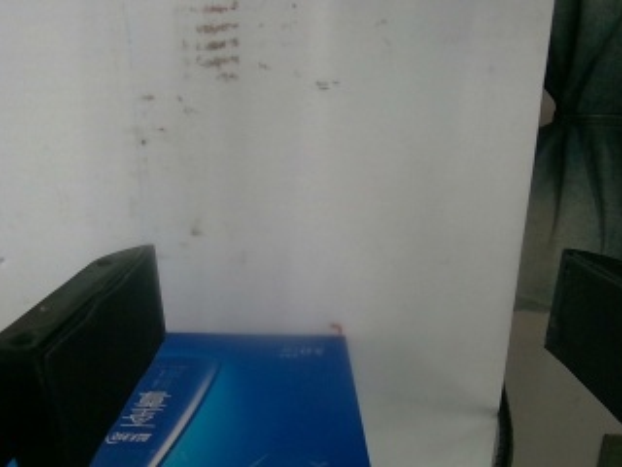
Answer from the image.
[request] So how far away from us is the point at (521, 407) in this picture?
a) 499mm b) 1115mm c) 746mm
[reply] b
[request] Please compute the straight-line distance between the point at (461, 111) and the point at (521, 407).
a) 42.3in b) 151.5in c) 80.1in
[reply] a
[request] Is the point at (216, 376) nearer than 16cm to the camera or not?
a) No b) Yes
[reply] a
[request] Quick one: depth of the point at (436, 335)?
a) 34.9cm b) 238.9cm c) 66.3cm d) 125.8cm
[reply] a
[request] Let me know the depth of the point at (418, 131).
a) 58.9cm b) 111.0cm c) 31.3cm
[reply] c
